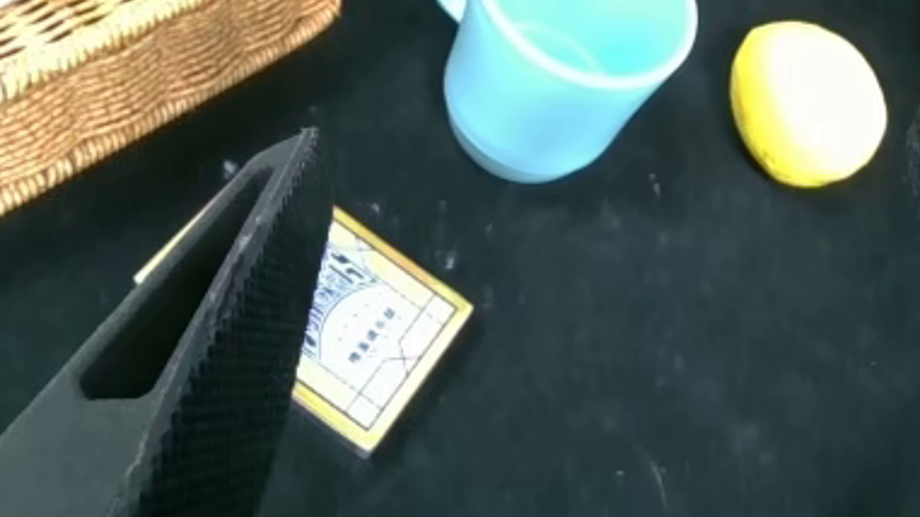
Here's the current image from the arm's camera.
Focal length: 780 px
(1) If a tool must reach the lemon from the side not facing the blue cup, is that left or right, from the camera's view?
Options: left | right
Solution: right
(2) If the blue cup tows the lemon behind it, which way is the pair heading in the image, left or right?
Options: left | right
Solution: left
(3) Which is nearer to bumping into the bottom border of the picture: the blue cup or the lemon?
Options: the blue cup | the lemon
Solution: the lemon
